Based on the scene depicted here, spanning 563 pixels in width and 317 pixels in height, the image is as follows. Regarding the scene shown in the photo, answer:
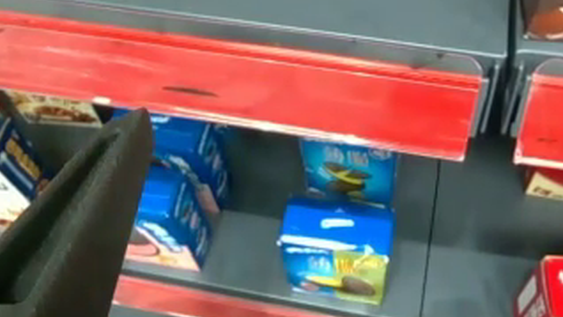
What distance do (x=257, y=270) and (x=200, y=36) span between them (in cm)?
37.8

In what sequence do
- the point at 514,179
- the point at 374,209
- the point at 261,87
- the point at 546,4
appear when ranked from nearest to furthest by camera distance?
the point at 546,4, the point at 261,87, the point at 374,209, the point at 514,179

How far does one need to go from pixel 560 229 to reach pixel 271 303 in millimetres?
320

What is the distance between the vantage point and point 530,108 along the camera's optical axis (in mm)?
234

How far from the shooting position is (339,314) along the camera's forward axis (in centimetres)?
58.8

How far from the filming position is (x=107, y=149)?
0.359 ft

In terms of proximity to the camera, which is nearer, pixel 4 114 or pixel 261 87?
pixel 261 87

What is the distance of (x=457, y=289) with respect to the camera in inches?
23.14

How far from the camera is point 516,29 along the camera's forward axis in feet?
0.81

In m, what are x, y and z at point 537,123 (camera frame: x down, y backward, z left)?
(-0.015, -0.237, -0.109)

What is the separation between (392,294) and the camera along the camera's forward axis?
1.947 feet

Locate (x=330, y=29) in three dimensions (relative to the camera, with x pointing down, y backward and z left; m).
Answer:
(-0.059, -0.259, -0.022)

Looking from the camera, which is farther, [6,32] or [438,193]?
[438,193]

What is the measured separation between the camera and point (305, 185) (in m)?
0.65

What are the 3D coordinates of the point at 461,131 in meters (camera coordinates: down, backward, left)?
(-0.012, -0.252, -0.080)

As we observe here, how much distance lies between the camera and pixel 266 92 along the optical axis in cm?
27.2

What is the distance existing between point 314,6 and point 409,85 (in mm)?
61

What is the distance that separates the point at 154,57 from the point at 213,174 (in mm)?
322

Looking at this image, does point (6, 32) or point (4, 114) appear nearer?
point (6, 32)

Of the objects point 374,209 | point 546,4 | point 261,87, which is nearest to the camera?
point 546,4

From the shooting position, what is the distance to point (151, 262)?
617 millimetres

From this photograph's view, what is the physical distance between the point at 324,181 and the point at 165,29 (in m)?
0.37

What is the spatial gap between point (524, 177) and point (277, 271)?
11.71 inches
